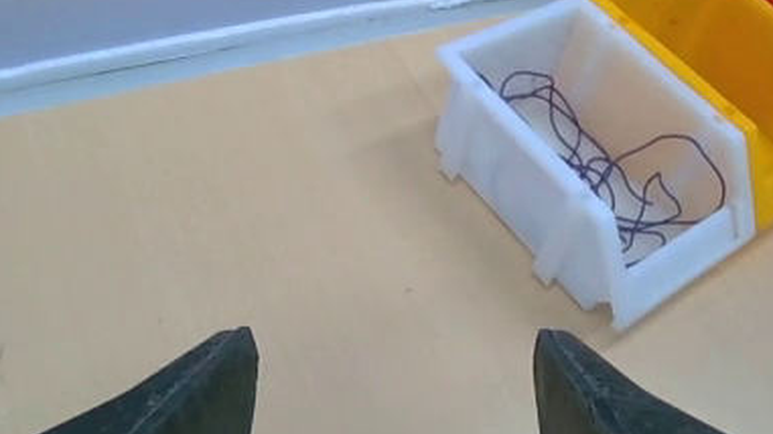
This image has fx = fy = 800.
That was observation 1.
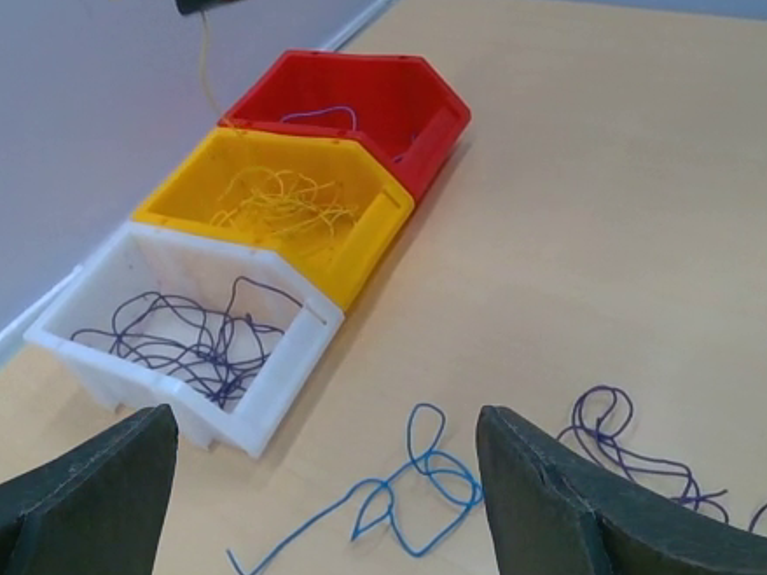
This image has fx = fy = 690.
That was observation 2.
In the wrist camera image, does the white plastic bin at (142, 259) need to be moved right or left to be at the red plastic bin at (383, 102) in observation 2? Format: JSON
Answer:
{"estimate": "right"}
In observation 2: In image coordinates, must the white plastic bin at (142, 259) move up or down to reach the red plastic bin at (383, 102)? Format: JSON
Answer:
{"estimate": "up"}
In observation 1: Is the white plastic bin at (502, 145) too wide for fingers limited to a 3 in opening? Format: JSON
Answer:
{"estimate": true}
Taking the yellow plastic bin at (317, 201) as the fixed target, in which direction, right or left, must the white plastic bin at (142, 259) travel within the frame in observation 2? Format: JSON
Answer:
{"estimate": "right"}
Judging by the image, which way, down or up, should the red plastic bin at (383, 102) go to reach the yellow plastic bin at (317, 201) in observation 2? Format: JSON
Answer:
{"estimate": "down"}
